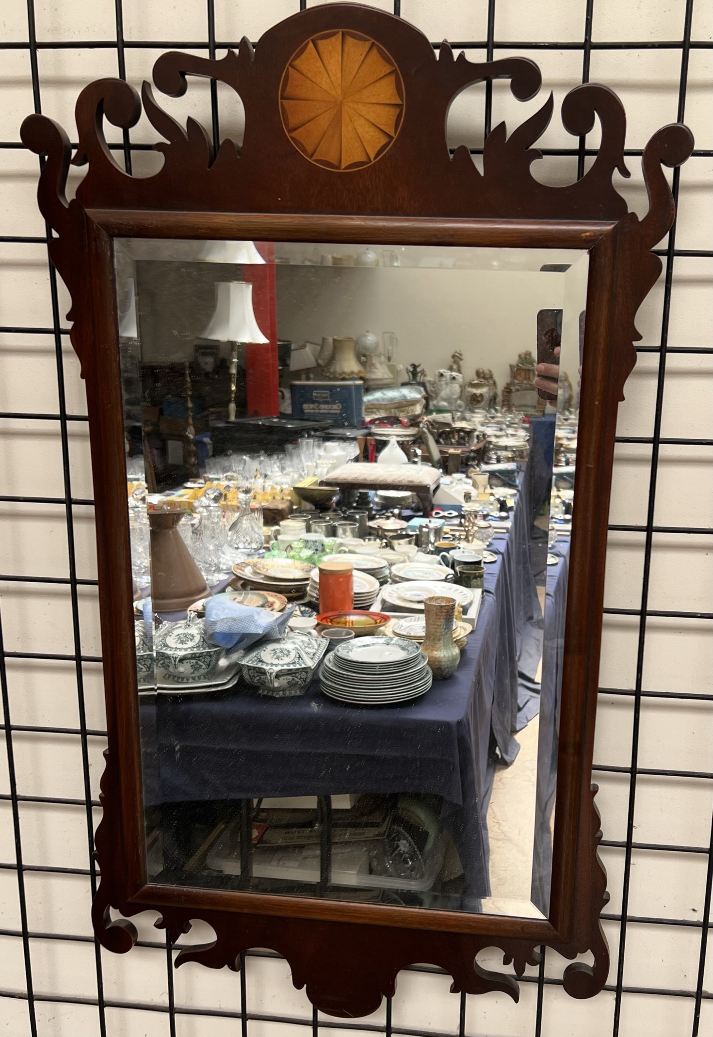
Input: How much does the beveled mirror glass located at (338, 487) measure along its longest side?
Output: 22.4 inches
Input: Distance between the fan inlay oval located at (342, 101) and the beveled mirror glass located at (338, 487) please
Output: 12.6 inches
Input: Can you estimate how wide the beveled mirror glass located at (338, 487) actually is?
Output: 14.8 inches
